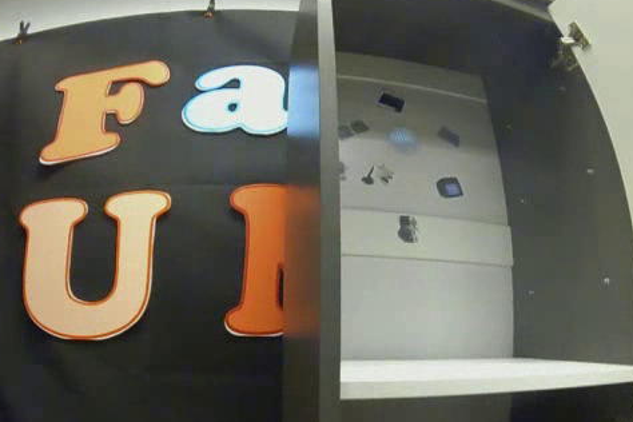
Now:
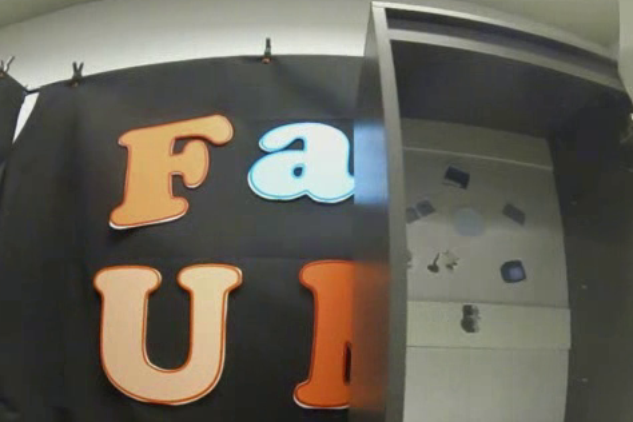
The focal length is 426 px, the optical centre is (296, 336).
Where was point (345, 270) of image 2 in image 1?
[277, 193]
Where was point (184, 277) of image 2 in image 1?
[112, 205]
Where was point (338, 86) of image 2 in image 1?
[275, 34]
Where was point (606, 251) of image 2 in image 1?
[543, 166]
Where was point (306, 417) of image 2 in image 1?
[238, 346]
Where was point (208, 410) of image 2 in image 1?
[135, 346]
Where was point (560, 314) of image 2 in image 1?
[499, 230]
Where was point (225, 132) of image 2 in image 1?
[161, 75]
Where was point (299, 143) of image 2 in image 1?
[235, 83]
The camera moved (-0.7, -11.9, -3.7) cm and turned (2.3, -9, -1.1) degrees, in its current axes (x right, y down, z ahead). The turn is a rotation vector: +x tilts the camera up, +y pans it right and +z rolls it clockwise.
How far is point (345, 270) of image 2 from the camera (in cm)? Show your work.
Same point in image 1: (277, 193)
Lens distortion: too large to triangulate
Estimated depth ≈ 76.1 cm
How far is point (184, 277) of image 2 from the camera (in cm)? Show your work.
Same point in image 1: (112, 205)
Lens distortion: too large to triangulate
Estimated depth ≈ 80.4 cm
